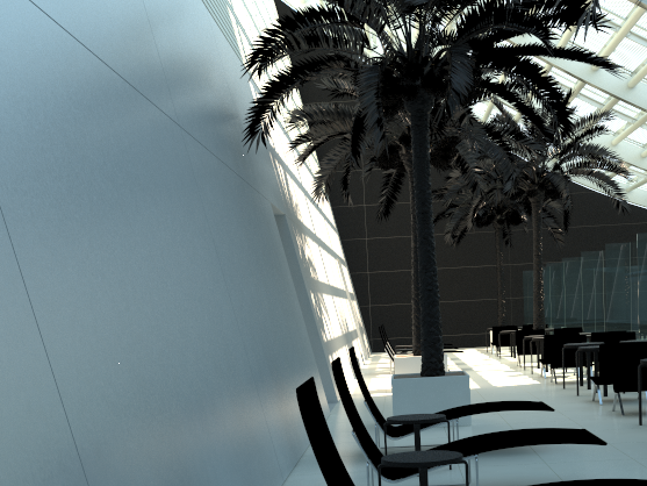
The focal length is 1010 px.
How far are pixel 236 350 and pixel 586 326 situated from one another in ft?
54.7

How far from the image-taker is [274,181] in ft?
56.8

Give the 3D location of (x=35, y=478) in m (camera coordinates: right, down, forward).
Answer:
(-1.05, 0.85, 3.63)

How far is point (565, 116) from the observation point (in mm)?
12985

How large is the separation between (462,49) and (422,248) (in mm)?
2528

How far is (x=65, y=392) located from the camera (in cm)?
424

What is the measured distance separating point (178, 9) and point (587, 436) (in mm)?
6548

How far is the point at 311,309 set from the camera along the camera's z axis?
17.4 meters

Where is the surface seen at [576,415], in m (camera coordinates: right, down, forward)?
(3.36, 2.25, 13.15)

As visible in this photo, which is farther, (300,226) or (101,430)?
(300,226)

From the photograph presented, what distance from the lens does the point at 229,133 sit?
12916 millimetres

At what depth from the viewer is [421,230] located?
13.5 meters

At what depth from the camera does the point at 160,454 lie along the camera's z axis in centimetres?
535

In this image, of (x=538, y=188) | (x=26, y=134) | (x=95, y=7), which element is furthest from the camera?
(x=538, y=188)

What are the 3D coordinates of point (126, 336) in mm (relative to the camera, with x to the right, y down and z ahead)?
(-1047, 496, 5425)

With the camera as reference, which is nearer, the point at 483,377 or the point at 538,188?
the point at 483,377

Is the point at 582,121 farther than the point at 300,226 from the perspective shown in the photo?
Yes

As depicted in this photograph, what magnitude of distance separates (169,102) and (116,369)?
4.44 metres

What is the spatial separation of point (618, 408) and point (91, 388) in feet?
34.8

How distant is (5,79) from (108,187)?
1.32 m

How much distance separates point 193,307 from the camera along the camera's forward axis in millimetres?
7430

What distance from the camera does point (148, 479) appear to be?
196 inches

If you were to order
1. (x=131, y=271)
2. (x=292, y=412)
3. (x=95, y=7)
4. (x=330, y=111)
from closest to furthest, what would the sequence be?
(x=131, y=271)
(x=95, y=7)
(x=292, y=412)
(x=330, y=111)
